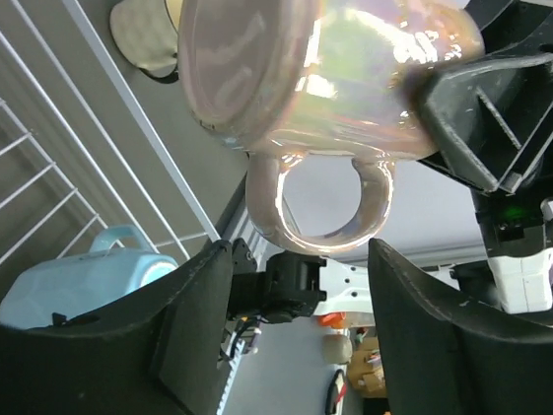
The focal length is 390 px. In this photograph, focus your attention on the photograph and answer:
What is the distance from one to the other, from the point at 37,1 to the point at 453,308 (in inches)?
17.88

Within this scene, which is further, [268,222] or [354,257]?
[354,257]

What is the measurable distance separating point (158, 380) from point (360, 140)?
10.9cm

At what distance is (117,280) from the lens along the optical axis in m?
0.251

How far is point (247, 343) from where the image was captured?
0.604 meters

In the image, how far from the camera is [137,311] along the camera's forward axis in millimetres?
82

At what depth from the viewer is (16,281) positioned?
11.42 inches

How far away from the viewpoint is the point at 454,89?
13.9cm

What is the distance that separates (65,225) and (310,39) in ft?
1.086

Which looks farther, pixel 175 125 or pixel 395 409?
pixel 175 125

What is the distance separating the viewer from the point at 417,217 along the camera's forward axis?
84.0 centimetres

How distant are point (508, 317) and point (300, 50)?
0.087 metres

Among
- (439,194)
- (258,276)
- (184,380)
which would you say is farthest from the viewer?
(439,194)

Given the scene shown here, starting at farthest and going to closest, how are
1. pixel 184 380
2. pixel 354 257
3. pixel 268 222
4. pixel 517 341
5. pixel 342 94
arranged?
pixel 354 257 → pixel 268 222 → pixel 342 94 → pixel 184 380 → pixel 517 341

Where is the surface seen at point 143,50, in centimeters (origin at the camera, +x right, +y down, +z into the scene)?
(-15.5, -18.3, 45.1)

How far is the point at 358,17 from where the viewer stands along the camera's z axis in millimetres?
117

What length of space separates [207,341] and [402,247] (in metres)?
0.857

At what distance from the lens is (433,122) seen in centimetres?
14.4

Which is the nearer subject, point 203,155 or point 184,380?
point 184,380

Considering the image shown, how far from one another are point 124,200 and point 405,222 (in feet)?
2.053

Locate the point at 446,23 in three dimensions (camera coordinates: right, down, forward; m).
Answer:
(0.066, -0.072, 0.145)

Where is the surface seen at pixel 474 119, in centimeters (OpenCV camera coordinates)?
(8.7, -3.9, 16.4)

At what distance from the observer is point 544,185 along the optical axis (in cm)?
27.7
